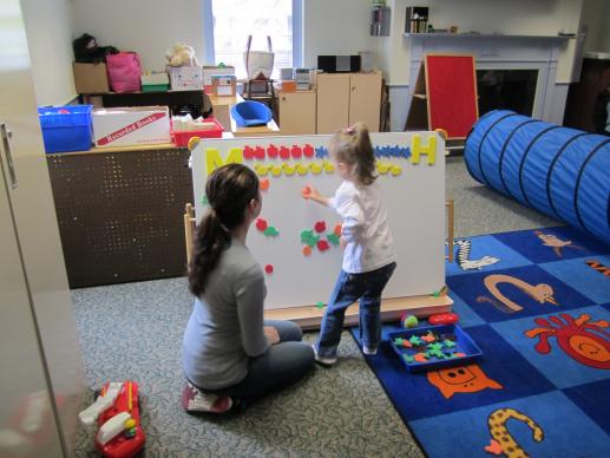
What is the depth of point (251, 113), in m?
3.420
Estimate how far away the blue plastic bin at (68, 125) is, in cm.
244.1
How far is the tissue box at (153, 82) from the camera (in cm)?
482.0
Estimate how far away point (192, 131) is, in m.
2.582
